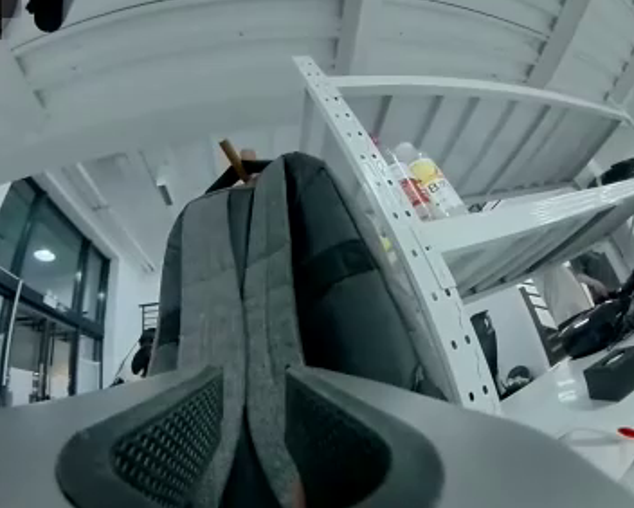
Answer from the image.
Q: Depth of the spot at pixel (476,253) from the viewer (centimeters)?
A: 43.0
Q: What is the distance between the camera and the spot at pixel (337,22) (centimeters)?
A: 120.6
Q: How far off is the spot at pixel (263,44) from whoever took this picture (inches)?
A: 47.0
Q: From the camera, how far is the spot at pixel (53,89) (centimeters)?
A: 87.1
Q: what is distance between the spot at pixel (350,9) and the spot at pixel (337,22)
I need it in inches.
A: 4.9
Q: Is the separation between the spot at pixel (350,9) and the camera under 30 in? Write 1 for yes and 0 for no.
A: 0
